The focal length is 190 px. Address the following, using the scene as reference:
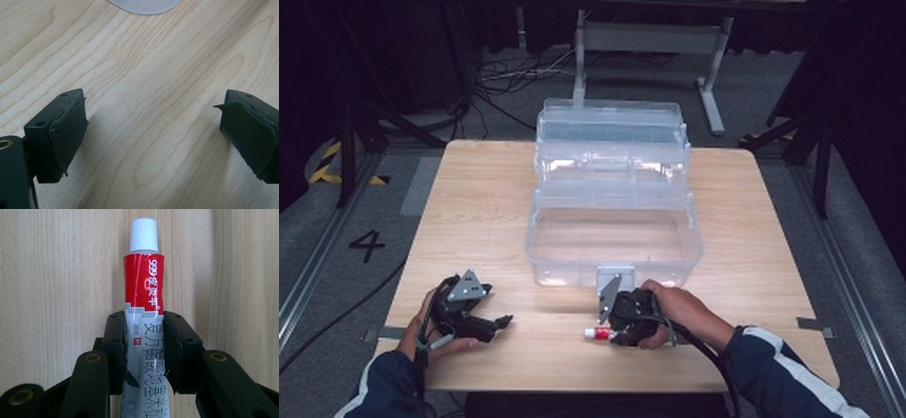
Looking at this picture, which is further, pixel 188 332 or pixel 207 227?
pixel 207 227

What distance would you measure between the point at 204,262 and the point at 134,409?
0.088m

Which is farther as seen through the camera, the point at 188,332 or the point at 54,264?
the point at 54,264

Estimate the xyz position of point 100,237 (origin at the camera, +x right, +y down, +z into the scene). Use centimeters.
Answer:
(-2.3, -4.4, 10.9)

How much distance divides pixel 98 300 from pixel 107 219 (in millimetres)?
47

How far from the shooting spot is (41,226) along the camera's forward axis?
0.351ft

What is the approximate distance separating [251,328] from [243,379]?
66 mm

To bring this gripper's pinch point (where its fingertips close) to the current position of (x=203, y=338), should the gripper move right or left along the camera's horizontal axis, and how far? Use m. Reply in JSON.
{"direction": "right", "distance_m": 0.036}

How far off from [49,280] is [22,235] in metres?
0.031

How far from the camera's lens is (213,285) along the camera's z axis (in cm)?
11.4

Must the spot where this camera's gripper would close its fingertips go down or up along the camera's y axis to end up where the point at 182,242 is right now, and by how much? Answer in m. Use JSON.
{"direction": "up", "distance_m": 0.048}

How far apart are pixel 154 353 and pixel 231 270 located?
69 millimetres

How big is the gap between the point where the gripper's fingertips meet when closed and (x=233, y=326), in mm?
54

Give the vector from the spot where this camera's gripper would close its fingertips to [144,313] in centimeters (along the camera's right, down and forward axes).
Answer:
(0.0, -0.6, -2.6)

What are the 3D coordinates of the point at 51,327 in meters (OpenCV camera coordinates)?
(-0.052, 0.008, 0.108)

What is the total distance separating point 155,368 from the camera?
0.287 ft

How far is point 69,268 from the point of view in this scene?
0.108m

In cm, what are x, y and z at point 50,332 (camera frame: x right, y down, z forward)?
(-5.2, 1.1, 10.8)

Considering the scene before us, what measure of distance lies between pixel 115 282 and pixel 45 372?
68 millimetres

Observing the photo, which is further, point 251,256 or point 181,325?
point 251,256

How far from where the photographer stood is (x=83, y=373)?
0.197 ft

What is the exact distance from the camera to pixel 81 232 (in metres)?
0.108

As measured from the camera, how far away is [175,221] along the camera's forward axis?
0.111 meters

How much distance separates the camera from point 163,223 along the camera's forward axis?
0.111 m

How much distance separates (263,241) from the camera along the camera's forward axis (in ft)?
0.376
